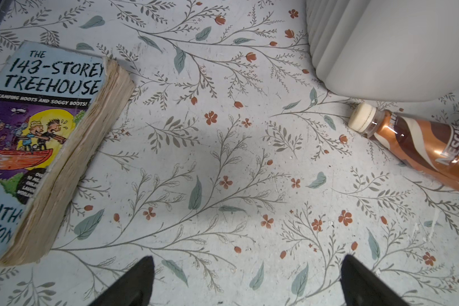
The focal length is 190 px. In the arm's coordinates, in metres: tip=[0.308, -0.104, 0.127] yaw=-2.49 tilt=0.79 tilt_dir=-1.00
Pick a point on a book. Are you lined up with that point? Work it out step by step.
Book: pixel (52, 103)
Spot straight below the gripper: (235, 245)
Error right in the image ≈ -0.195 m
Error up in the image ≈ 0.134 m
Image right, in the arm's axes = (cos(yaw), sin(yaw)) = (cos(-2.49), sin(-2.49)) = (-0.795, -0.606)
Image up, in the arm's axes = (-sin(yaw), cos(yaw)) = (0.606, -0.795)
Move = error right × image right + error up × image up = -0.195 × (-0.795, -0.606) + 0.134 × (0.606, -0.795) = (0.236, 0.012) m
Target = tip + move = (0.308, -0.104) + (0.236, 0.012) = (0.544, -0.092) m
Length of the move = √(0.236² + 0.012²) = 0.236 m
Lined up (within 0.02 m)? 0.236 ≥ 0.02, so no
